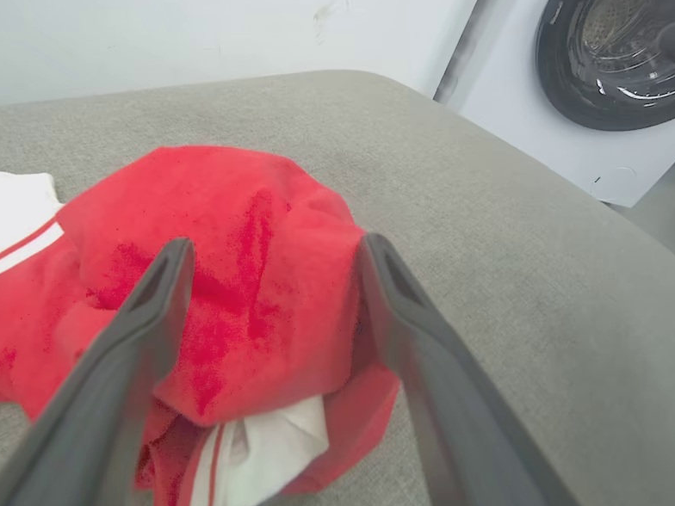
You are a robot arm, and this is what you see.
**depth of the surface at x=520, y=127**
~0.893 metres

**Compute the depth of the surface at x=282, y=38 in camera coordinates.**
~0.625 metres

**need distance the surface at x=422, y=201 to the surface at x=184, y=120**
~0.213 metres

